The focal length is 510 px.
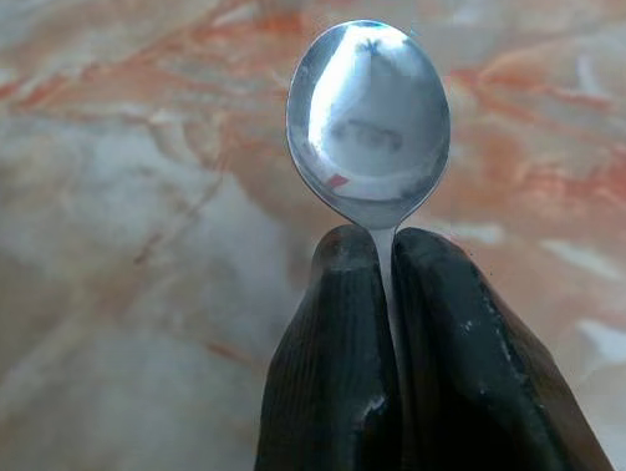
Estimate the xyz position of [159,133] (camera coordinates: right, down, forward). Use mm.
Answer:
(-54, -36, 179)

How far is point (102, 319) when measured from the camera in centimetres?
13.1

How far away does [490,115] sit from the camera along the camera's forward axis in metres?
0.175

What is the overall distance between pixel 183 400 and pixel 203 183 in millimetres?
70

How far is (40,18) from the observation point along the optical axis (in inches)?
9.56

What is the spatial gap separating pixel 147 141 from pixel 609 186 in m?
0.153

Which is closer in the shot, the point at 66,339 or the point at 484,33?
the point at 66,339

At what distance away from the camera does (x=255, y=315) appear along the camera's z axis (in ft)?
0.420

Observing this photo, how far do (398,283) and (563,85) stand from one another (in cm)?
13.9

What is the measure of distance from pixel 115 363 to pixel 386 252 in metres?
0.070

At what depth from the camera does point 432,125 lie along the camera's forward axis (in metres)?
0.117

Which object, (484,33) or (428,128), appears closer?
(428,128)

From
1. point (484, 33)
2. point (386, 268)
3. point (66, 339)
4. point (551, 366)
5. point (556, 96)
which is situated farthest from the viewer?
point (484, 33)

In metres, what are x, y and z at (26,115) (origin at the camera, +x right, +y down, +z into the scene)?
(-0.108, -0.045, 0.191)

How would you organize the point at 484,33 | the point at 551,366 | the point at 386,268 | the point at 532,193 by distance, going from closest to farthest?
the point at 551,366, the point at 386,268, the point at 532,193, the point at 484,33

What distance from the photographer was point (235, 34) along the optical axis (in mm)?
222

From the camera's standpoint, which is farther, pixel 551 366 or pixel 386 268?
pixel 386 268

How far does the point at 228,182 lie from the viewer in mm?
161

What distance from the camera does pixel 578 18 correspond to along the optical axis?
0.217m

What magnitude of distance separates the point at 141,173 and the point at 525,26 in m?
0.173

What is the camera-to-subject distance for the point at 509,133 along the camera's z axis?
168 millimetres

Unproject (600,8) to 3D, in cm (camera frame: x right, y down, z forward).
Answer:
(13.3, -10.5, 22.2)
